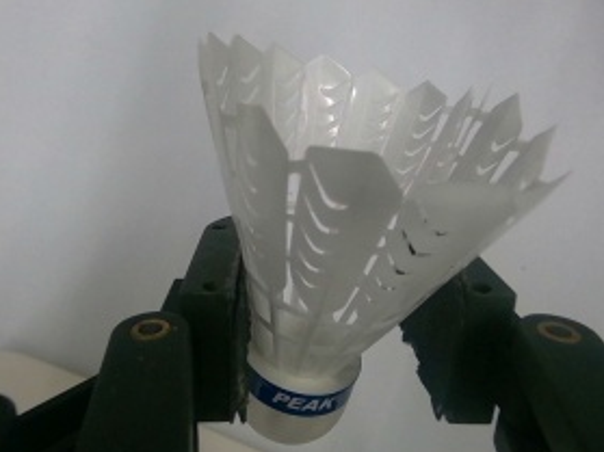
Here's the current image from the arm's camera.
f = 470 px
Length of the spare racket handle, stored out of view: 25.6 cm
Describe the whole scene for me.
A white plastic shuttlecock sits between two dark gripper jaws, with its skirt opening upward and its rounded base at the bottom. A blue band with white lettering wraps around the base. The background is a plain, pale surface with a cream-colored area at the lower left.
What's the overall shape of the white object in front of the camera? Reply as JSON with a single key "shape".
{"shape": "cone"}
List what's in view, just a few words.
shuttlecock, dark gripper jaws, pale background
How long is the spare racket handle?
The spare racket handle is 25.6 cm long.
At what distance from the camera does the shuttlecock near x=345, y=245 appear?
about 6.6 centimetres
